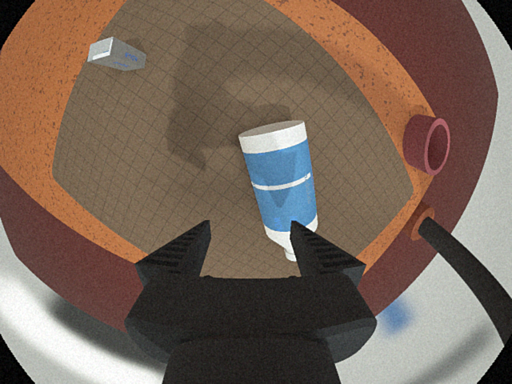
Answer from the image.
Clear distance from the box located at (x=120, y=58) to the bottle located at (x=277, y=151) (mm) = 139
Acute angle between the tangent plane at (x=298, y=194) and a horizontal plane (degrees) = 13
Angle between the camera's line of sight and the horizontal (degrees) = 64
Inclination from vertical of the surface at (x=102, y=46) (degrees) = 90
